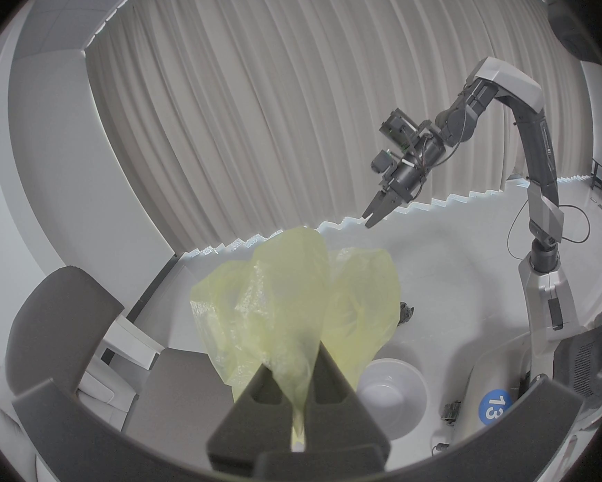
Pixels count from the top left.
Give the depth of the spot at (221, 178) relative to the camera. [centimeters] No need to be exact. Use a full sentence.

Seen from the camera, the spot at (221, 178) lies at a depth of 133 centimeters.

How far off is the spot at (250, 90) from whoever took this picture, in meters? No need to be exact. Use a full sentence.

The camera sees the spot at (250, 90) at a depth of 0.97 meters.

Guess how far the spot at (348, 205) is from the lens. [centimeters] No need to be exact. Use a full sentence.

The spot at (348, 205) sits 140 centimeters from the camera.

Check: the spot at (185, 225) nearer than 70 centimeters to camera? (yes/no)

No

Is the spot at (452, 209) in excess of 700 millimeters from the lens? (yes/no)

Yes

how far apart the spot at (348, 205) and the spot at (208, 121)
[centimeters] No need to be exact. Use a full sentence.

The spot at (348, 205) and the spot at (208, 121) sit about 127 centimeters from each other.

